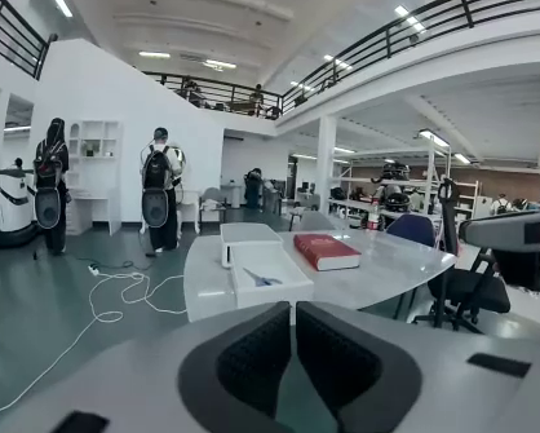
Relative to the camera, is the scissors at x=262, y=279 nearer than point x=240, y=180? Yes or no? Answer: yes
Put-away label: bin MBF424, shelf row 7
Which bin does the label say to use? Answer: The label says bin MBF424.
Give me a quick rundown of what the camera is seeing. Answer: It's a wide-angle view of a large open workspace with an upper level behind black railings. A table in front holds a red book and an open white box or drawer with a pair of scissors in it, with dark gripper jaws at the bottom of the frame. Two people with gear on their backs stand over to the left, and there are shelves and office chairs to the right.
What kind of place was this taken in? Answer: It looks like an indoor workshop or lab with white walls and a mezzanine.
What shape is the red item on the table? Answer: It's a rectangular block shape, like a thick hardback book.
